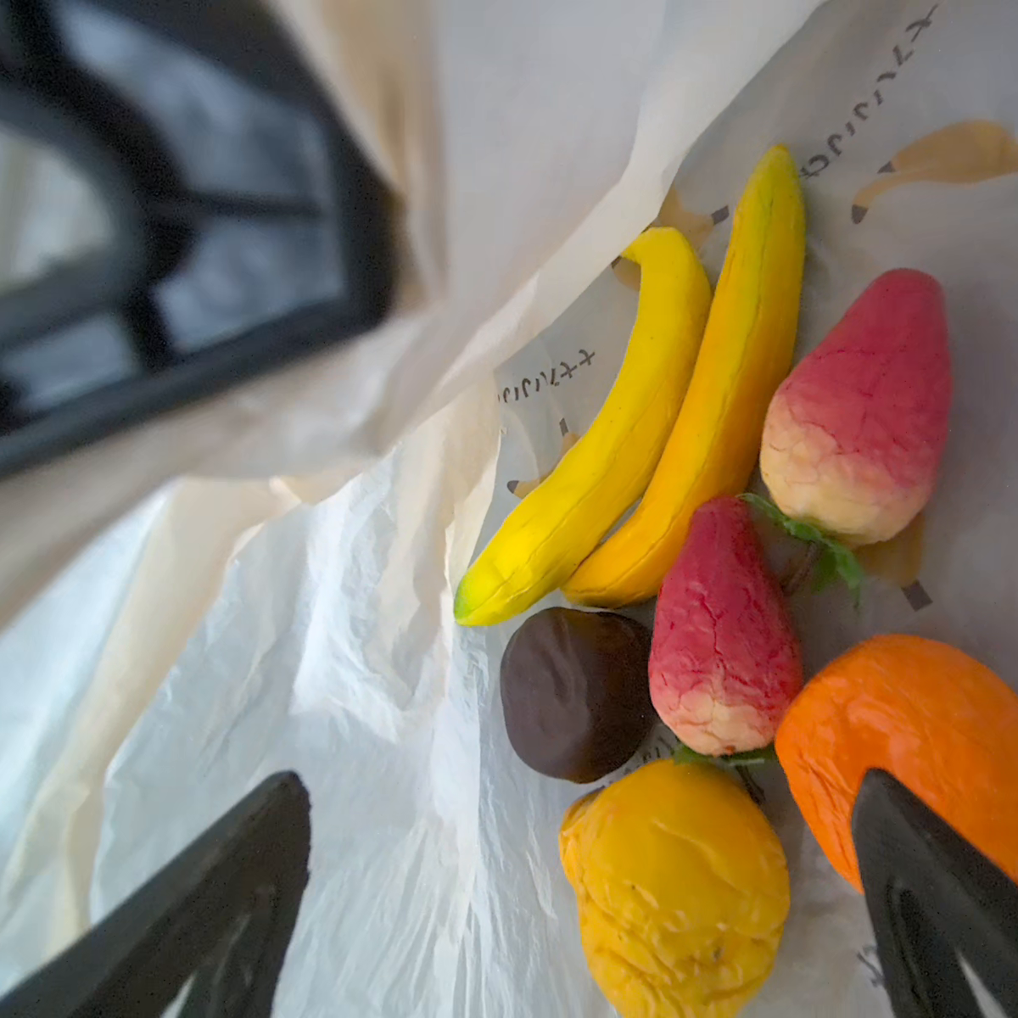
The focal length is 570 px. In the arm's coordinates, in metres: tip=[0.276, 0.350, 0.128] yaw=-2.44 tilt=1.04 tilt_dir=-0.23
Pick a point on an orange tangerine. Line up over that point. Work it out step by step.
Orange tangerine: pixel (925, 749)
Going straight down, the gripper lands at: (789, 776)
Offset right in the picture ≈ 0.033 m
Offset up in the picture ≈ 0.008 m
Picture right, in the arm's axes = (cos(yaw), sin(yaw)) = (cos(-2.44), sin(-2.44)) = (-0.764, -0.645)
Picture up, in the arm's axes = (-sin(yaw), cos(yaw)) = (0.645, -0.764)
Move = offset right × picture right + offset up × picture up = 0.033 × (-0.764, -0.645) + 0.008 × (0.645, -0.764) = (-0.020, -0.027) m
Goal = tip + move = (0.276, 0.350) + (-0.020, -0.027) = (0.256, 0.323) m
Distance to move = √((-0.020)² + (-0.027)²) = 0.034 m
Lined up before the move (within 0.02 m)? 0.034 ≥ 0.02, so no
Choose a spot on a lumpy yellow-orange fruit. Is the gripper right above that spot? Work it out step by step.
Lumpy yellow-orange fruit: pixel (674, 881)
Going straight down, the gripper lands at: (789, 776)
Offset right in the picture ≈ -0.028 m
Offset up in the picture ≈ -0.026 m
Picture right, in the arm's axes = (cos(yaw), sin(yaw)) = (cos(-2.44), sin(-2.44)) = (-0.764, -0.645)
Picture up, in the arm's axes = (-sin(yaw), cos(yaw)) = (0.645, -0.764)
Move = offset right × picture right + offset up × picture up = -0.028 × (-0.764, -0.645) + (-0.026) × (0.645, -0.764) = (0.005, 0.038) m
Goal = tip + move = (0.276, 0.350) + (0.005, 0.038) = (0.281, 0.388) m
Distance to move = √(0.005² + 0.038²) = 0.038 m
Lined up (within 0.02 m)? 0.038 ≥ 0.02, so no
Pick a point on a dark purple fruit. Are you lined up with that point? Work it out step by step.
Dark purple fruit: pixel (573, 696)
Going straight down, the gripper lands at: (789, 776)
Offset right in the picture ≈ -0.074 m
Offset up in the picture ≈ 0.017 m
Picture right, in the arm's axes = (cos(yaw), sin(yaw)) = (cos(-2.44), sin(-2.44)) = (-0.764, -0.645)
Picture up, in the arm's axes = (-sin(yaw), cos(yaw)) = (0.645, -0.764)
Move = offset right × picture right + offset up × picture up = -0.074 × (-0.764, -0.645) + 0.017 × (0.645, -0.764) = (0.068, 0.035) m
Goal = tip + move = (0.276, 0.350) + (0.068, 0.035) = (0.344, 0.385) m
Distance to move = √(0.068² + 0.035²) = 0.076 m
Lined up (within 0.02 m)? 0.076 ≥ 0.02, so no
